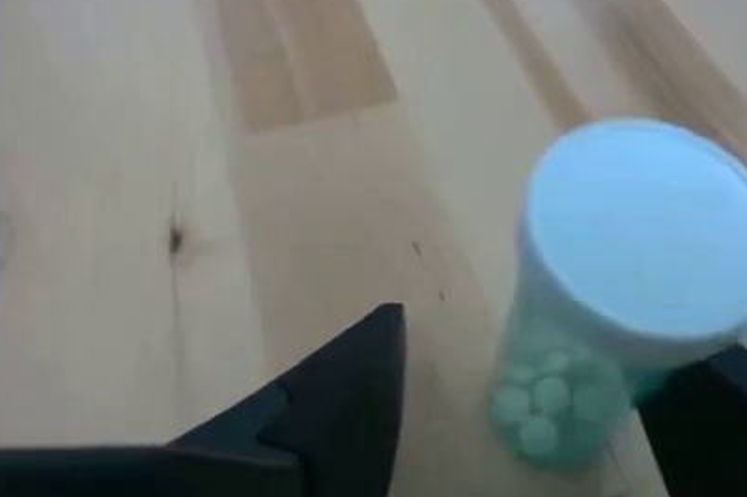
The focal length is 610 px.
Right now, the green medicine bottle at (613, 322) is 2.3 in from the gripper tips.
